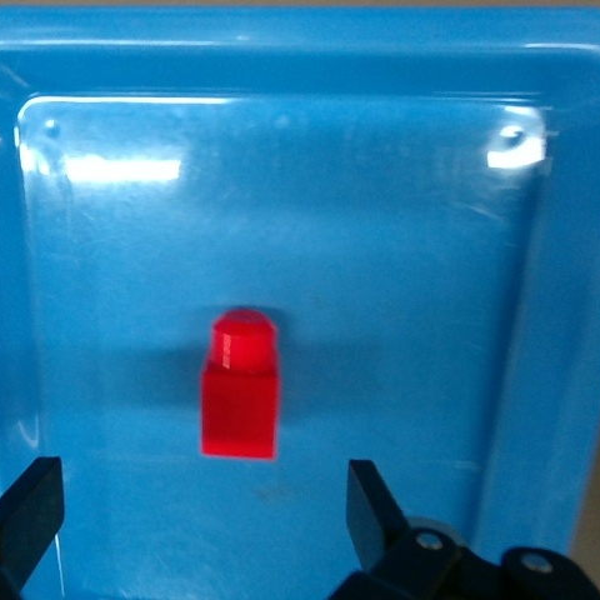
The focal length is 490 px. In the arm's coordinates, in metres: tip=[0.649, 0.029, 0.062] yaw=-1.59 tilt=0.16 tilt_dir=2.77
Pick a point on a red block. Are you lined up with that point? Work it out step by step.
Red block: at (240, 371)
Where the gripper would land: (214, 438)
Offset right in the image ≈ 0.010 m
Offset up in the image ≈ 0.028 m
Image right, in the arm's axes = (cos(yaw), sin(yaw)) = (cos(-1.59), sin(-1.59)) = (-0.019, -1.000)
Image up, in the arm's axes = (-sin(yaw), cos(yaw)) = (1.000, -0.019)
Move = offset right × image right + offset up × image up = 0.010 × (-0.019, -1.000) + 0.028 × (1.000, -0.019) = (0.028, -0.011) m
Goal = tip + move = (0.649, 0.029) + (0.028, -0.011) = (0.677, 0.018) m
Length of the move = √(0.028² + (-0.011)²) = 0.030 m
Lined up (within 0.02 m)? 0.030 ≥ 0.02, so no
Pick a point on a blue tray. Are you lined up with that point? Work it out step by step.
Blue tray: at (399, 181)
Where the gripper would land: (214, 438)
Offset right in the image ≈ 0.075 m
Offset up in the image ≈ 0.100 m
Image right, in the arm's axes = (cos(yaw), sin(yaw)) = (cos(-1.59), sin(-1.59)) = (-0.019, -1.000)
Image up, in the arm's axes = (-sin(yaw), cos(yaw)) = (1.000, -0.019)
Move = offset right × image right + offset up × image up = 0.075 × (-0.019, -1.000) + 0.100 × (1.000, -0.019) = (0.099, -0.077) m
Goal = tip + move = (0.649, 0.029) + (0.099, -0.077) = (0.748, -0.048) m
Length of the move = √(0.099² + (-0.077)²) = 0.125 m
Lined up (within 0.02 m)? 0.125 ≥ 0.02, so no
